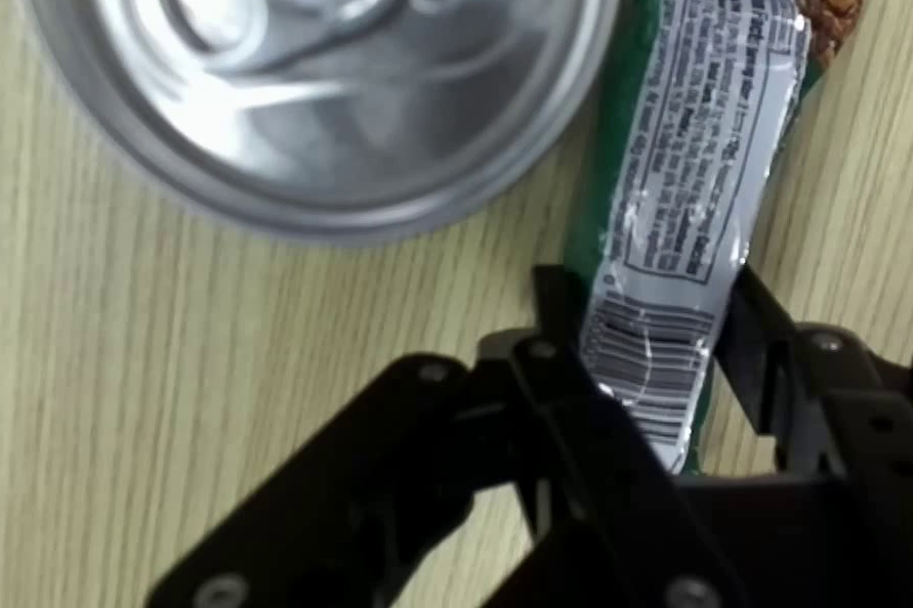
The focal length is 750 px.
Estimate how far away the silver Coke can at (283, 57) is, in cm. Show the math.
Real size ~ 5.1 cm
Edge pixels: (52, 57), (602, 57)
Size in the image = 602 - 52 = 550 px
Depth = focal length * real size / size in the image = 750 * 5.1 / 550 = 7.0 cm
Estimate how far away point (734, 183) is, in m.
0.145
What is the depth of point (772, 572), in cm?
8.0
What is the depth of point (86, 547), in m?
0.192
